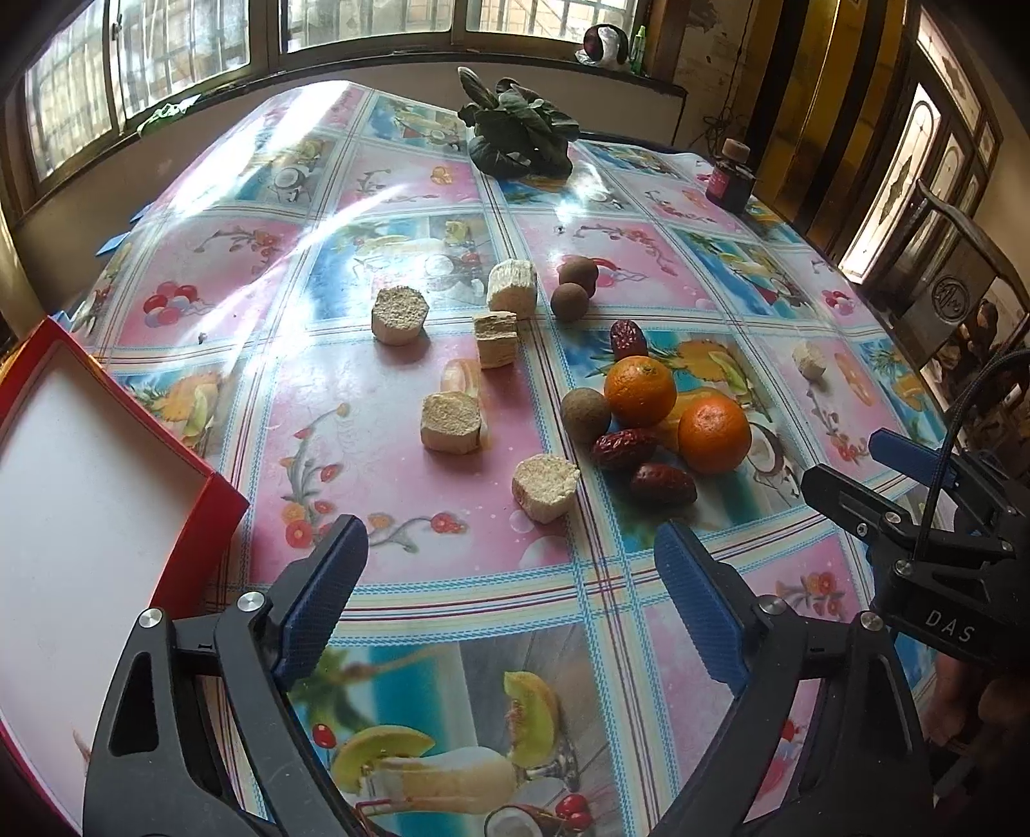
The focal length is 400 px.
<question>Width across the tan crumbly chunk seen at (545, 481), please. In inches, please. A rough figure will do.</question>
<answer>1in.</answer>
<question>Who's closer to the camera, the tan crumbly chunk seen at (545, 481) or the dark leafy plant?
(A) the dark leafy plant
(B) the tan crumbly chunk</question>
<answer>B</answer>
